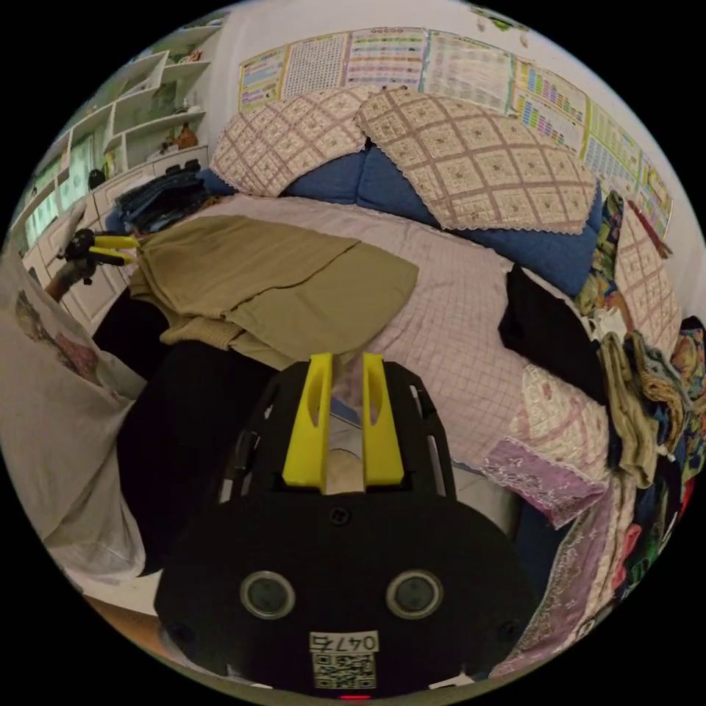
how much deeper in the frame is the spot at <332, 259> than the spot at <529, 384>
In centimetres, please. Use a full sentence.
=> The difference in camera distance, the spot at <332, 259> minus the spot at <529, 384>, is 11.9 cm.
Which is nearer to us in this shot, the spot at <424, 249> or the spot at <372, 343>? Use a full sentence.
=> From the camera's viewpoint, the closer of the spot at <424, 249> and the spot at <372, 343> is the spot at <372, 343>.
What is the depth value of the spot at <504, 261>? In centimetres, please. Use a full sentence.
=> Relative to the camera, the spot at <504, 261> sits at a depth of 61.3 cm.
Compare the depth of the spot at <425, 251> and the spot at <488, 393>. Which is farther? Use a full sentence.
=> Of the spot at <425, 251> and the spot at <488, 393>, the one with the larger depth is the spot at <425, 251>.
What's the straight distance from the spot at <372, 343> over to the spot at <424, 249>? In centimetres, please. Use a full sentence.
=> The segment joining the spot at <372, 343> and the spot at <424, 249> has a length of 40.8 cm.
